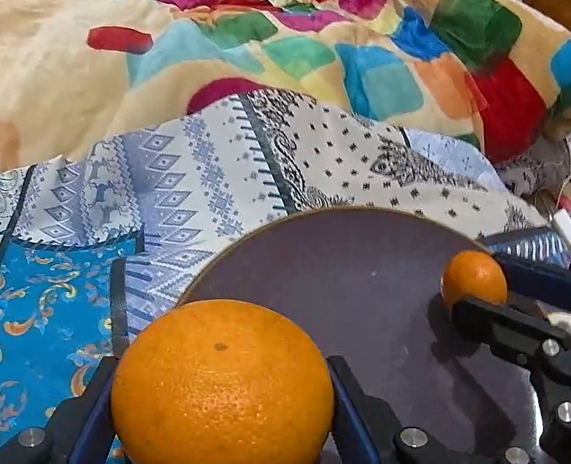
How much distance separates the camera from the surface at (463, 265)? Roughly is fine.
The surface at (463, 265) sits 0.15 m from the camera.
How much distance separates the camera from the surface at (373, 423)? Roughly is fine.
The surface at (373, 423) sits 0.08 m from the camera.
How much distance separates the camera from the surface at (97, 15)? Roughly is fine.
The surface at (97, 15) sits 0.44 m from the camera.
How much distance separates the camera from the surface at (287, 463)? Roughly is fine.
The surface at (287, 463) sits 0.08 m from the camera.
